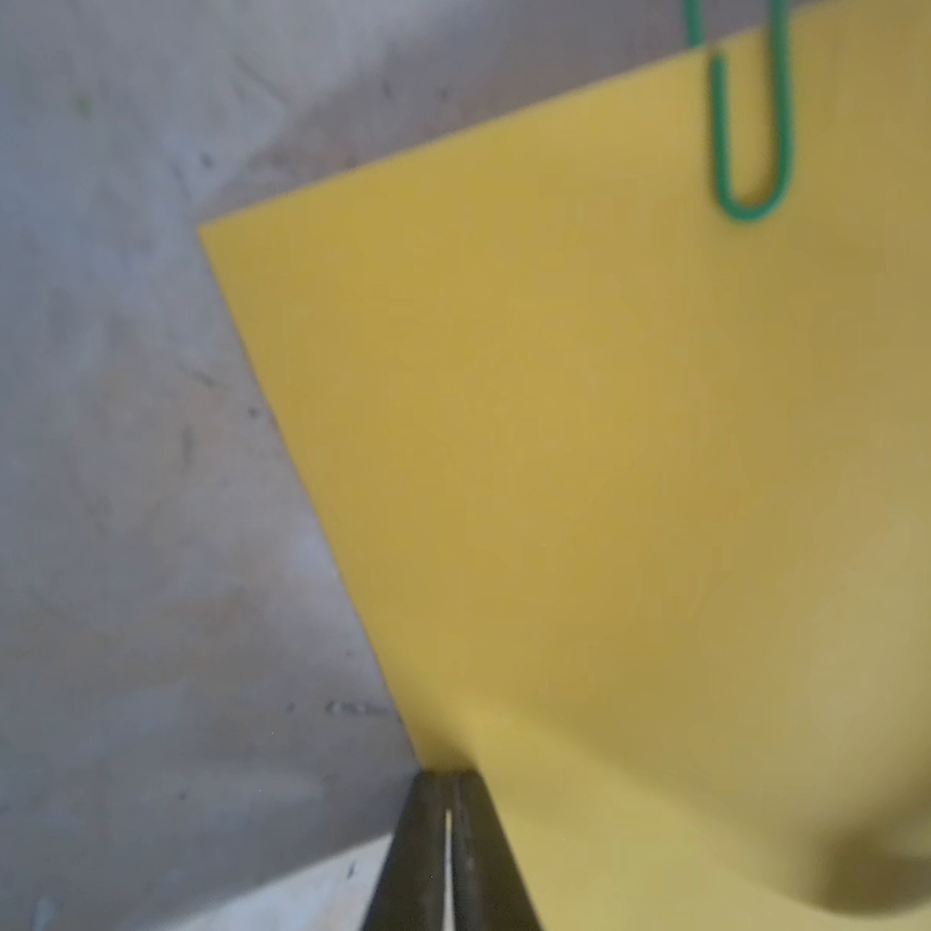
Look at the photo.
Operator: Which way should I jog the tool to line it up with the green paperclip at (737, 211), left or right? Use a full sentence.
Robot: To bring the tool in line with the green paperclip at (737, 211), nudge it right.
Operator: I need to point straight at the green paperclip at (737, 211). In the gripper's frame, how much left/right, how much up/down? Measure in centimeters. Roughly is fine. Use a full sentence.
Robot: The alignment correction needed for the green paperclip at (737, 211) in the gripper's frame is 4 cm to the right and 9 cm up.
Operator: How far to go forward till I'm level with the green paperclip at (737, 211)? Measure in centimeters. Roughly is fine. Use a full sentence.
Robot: To be level with the green paperclip at (737, 211), the gripper must still advance 1 cm.
